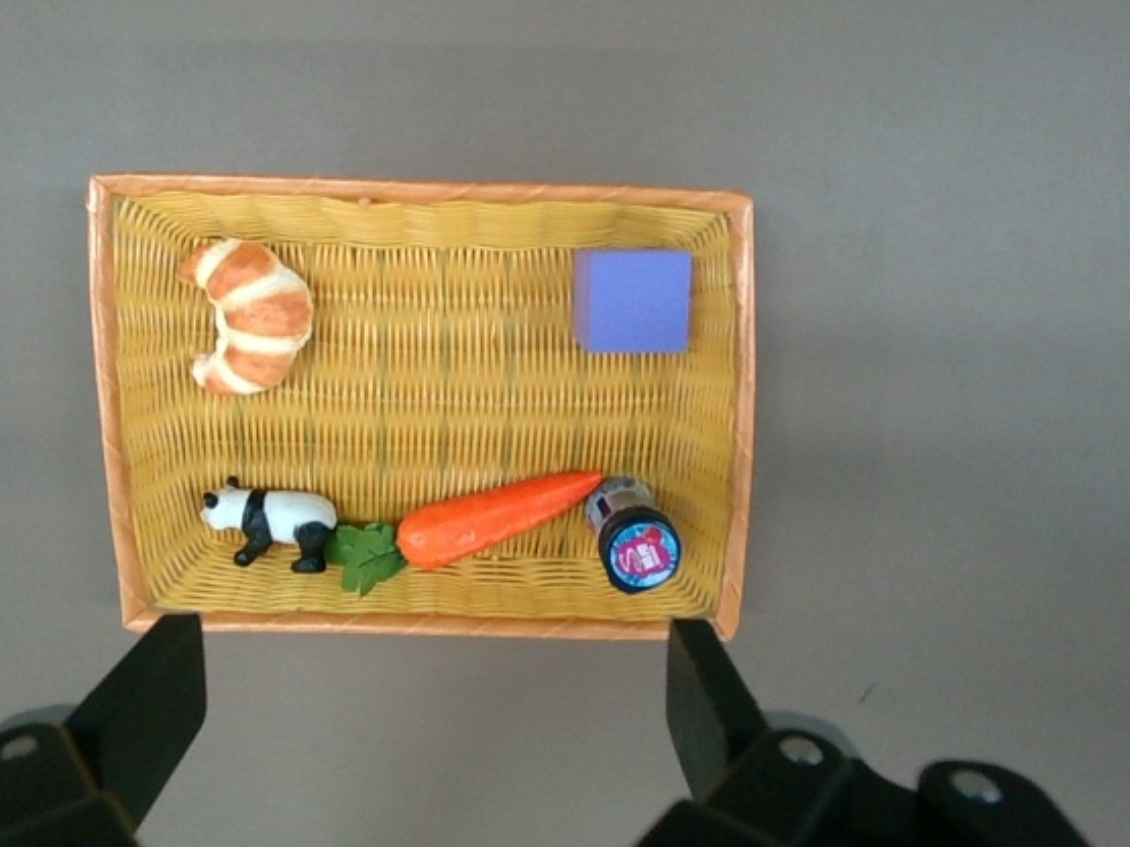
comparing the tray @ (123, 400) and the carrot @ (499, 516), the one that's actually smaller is the carrot.
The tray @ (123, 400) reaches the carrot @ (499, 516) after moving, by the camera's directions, 23.3cm right, 7.9cm down and 3.9cm forward.
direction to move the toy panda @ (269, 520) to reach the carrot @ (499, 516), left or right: right
